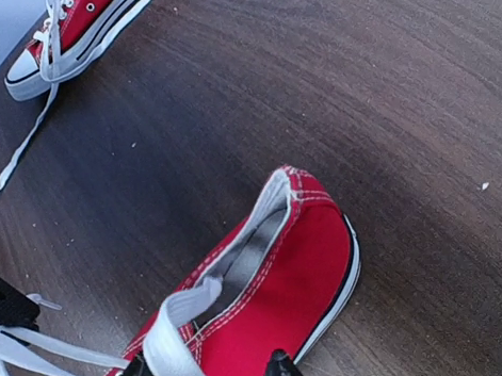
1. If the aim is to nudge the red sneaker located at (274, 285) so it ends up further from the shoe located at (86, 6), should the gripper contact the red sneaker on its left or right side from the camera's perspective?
left
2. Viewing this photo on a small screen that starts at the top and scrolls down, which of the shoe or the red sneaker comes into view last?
the red sneaker
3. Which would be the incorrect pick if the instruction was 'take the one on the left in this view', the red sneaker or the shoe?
the red sneaker
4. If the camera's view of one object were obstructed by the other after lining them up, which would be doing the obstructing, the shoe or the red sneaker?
the red sneaker
